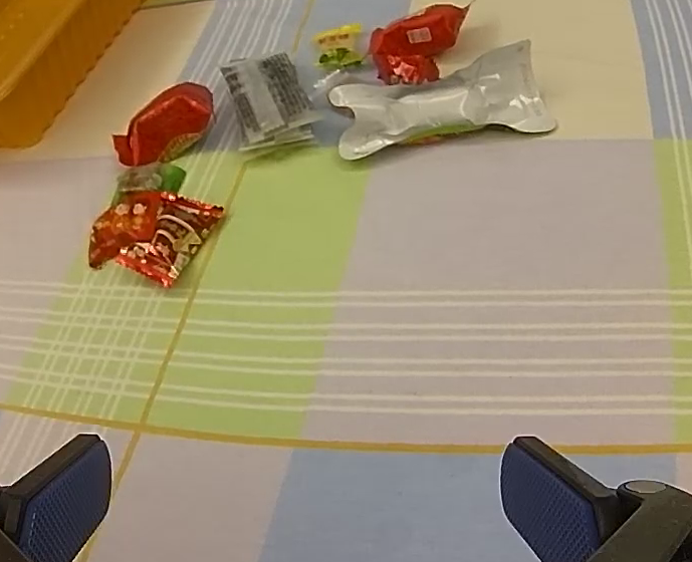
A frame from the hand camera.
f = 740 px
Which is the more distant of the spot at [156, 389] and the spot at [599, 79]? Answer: The spot at [599, 79].
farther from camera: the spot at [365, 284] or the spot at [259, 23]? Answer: The spot at [259, 23].
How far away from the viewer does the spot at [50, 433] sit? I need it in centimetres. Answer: 32.0 cm.
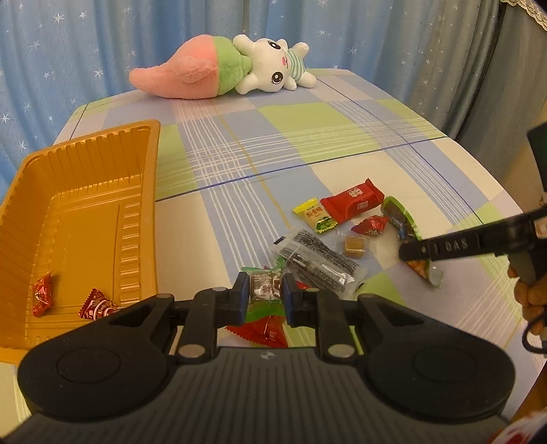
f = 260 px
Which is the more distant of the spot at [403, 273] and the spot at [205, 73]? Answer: The spot at [205, 73].
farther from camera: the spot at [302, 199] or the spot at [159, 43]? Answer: The spot at [159, 43].
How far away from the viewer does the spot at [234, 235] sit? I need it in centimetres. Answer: 25.9 cm.
